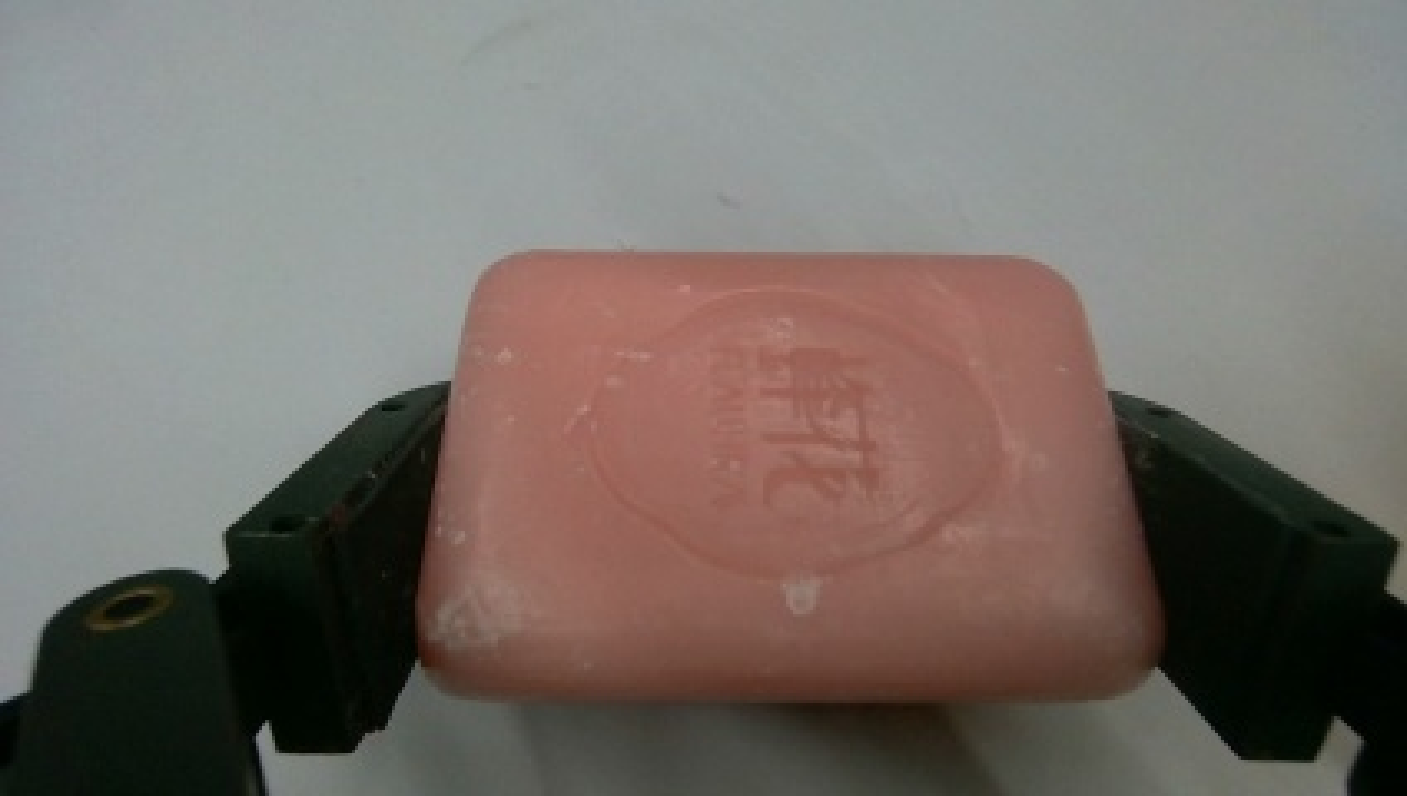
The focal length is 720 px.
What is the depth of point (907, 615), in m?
0.067
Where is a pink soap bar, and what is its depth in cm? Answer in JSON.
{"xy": [784, 499], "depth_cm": 7.2}
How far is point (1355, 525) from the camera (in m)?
0.063
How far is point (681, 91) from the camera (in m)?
0.158
